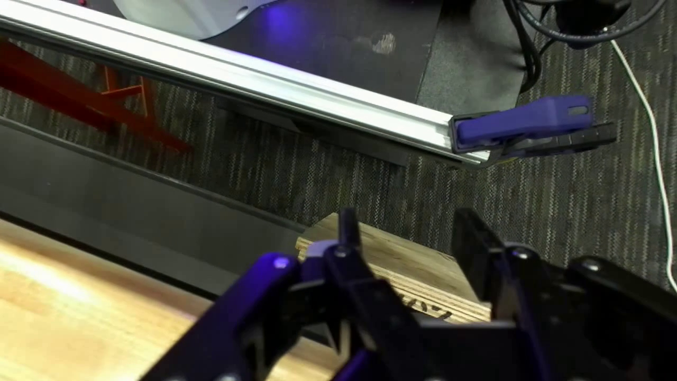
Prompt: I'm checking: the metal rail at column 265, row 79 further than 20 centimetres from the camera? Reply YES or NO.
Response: YES

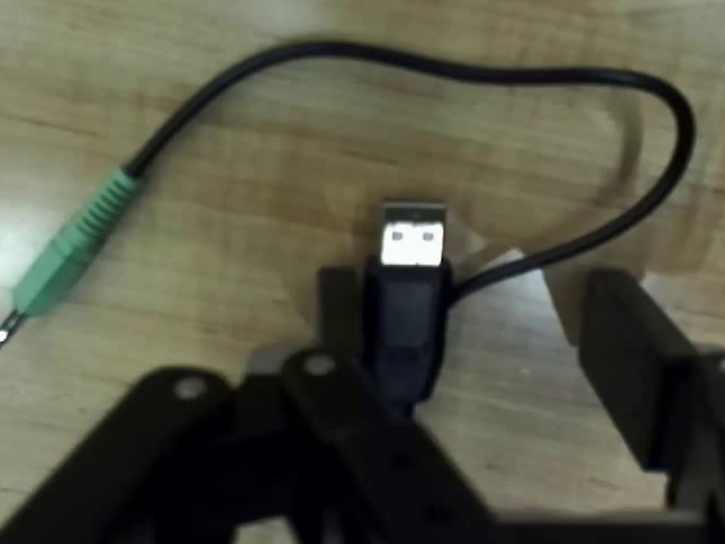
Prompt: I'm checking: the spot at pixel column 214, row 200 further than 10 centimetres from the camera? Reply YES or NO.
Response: YES

